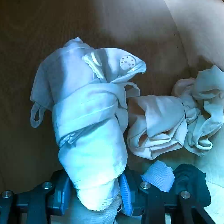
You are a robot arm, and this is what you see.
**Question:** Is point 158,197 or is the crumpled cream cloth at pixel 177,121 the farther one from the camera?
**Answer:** I think the crumpled cream cloth at pixel 177,121.

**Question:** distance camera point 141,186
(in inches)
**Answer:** The depth is 3.0 inches.

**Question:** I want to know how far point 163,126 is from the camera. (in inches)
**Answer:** The depth is 8.7 inches.

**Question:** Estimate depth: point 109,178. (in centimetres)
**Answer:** Depth: 8.3 centimetres.

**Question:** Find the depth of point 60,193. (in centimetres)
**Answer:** Its depth is about 7.1 centimetres.

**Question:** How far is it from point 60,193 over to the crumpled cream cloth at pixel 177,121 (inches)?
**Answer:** About 8.9 inches, straight-line.

